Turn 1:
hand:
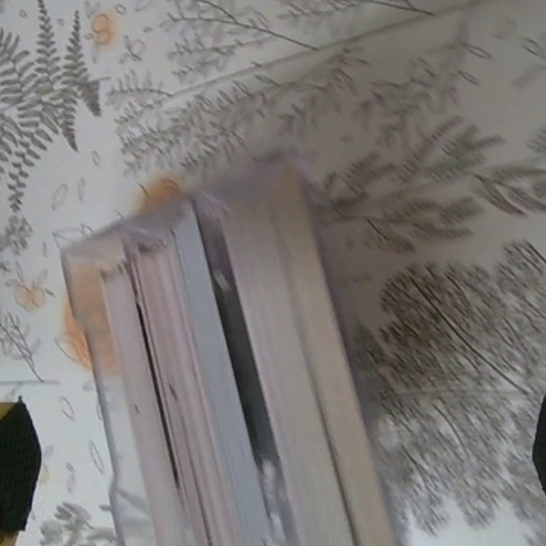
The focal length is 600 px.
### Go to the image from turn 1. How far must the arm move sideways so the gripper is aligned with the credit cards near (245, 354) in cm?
Left: 0.9 cm

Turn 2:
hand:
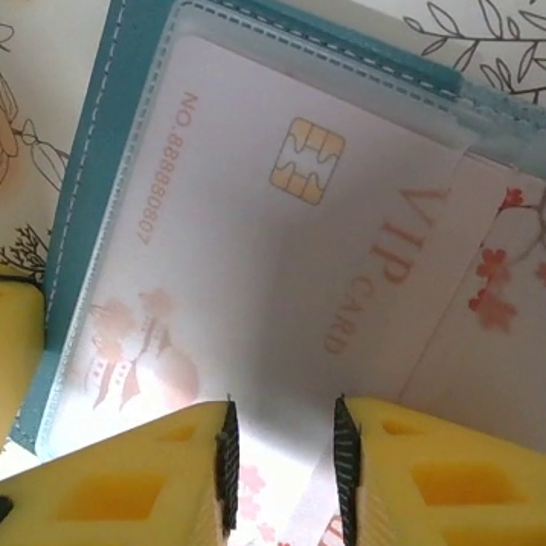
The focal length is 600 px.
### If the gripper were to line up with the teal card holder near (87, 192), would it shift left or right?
Left

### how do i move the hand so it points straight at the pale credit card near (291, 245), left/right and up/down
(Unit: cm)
Right: 0.1 cm, up: 2.4 cm

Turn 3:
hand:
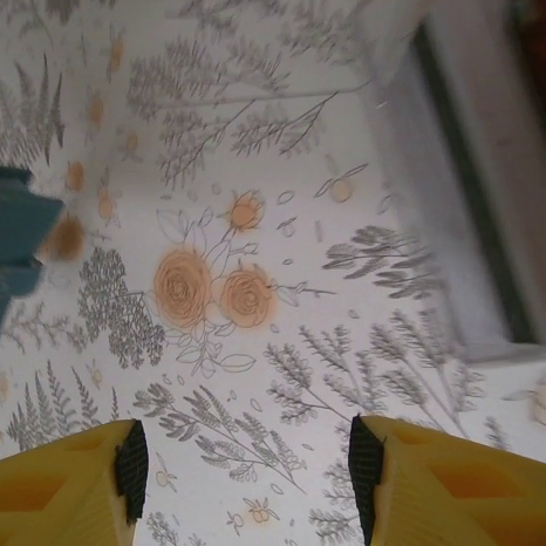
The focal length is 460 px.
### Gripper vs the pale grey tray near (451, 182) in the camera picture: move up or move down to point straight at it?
Up

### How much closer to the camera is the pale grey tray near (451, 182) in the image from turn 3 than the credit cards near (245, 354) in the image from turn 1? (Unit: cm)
2.0 cm

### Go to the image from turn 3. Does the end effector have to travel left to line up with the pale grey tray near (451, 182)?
Nope

